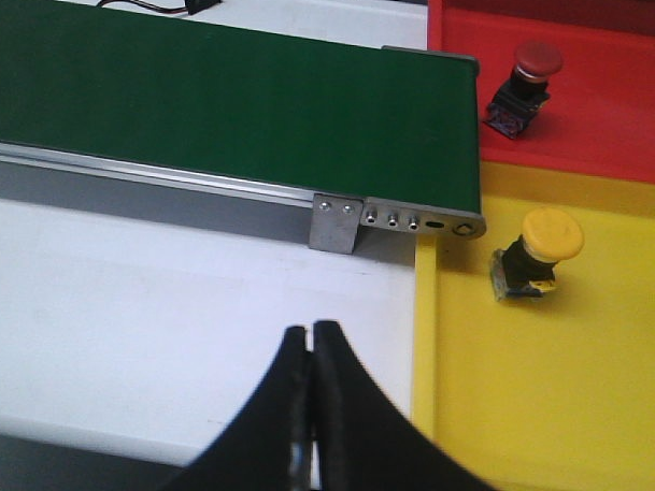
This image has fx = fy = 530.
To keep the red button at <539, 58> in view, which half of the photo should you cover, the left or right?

Left

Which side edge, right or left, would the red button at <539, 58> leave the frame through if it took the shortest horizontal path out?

Right

